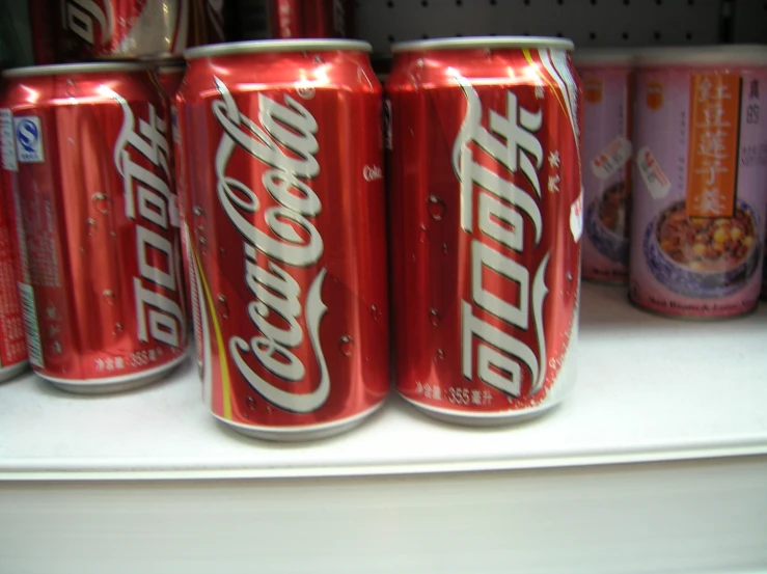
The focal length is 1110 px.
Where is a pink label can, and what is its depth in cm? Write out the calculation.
Pixel: (607, 162)
Edge pixels: (607, 50), (607, 280)
Apparent span = 280 - 50 = 230 px
True span: about 10.5 cm
Distance from the camera = focal length * true span / apparent span = 1110 * 10.5 / 230 = 50.7 cm
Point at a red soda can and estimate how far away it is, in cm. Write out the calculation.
Pixel: (289, 234)
Edge pixels: (276, 41), (298, 439)
Apparent span = sqrt((298 - 276)^2 + (439 - 41)^2) = 399 px
True span: about 12.2 cm
Distance from the camera = focal length * true span / apparent span = 1110 * 12.2 / 399 = 33.9 cm
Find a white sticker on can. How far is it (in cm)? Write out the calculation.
Pixel: (577, 217)
Edge pixels: (575, 242), (580, 188)
Apparent span = sqrt((580 - 575)^2 + (242 - 188)^2) = 54 px
True span: about 1.7 cm
Distance from the camera = focal length * true span / apparent span = 1110 * 1.7 / 54 = 34.9 cm
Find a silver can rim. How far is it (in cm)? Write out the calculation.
Pixel: (275, 46)
Edge pixels: (184, 52), (368, 44)
Apparent span = sqrt((368 - 184)^2 + (52 - 44)^2) = 184 px
True span: about 5.5 cm
Distance from the camera = focal length * true span / apparent span = 1110 * 5.5 / 184 = 33.2 cm
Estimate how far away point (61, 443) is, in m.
0.36
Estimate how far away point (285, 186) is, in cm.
33.0
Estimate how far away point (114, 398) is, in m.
0.39
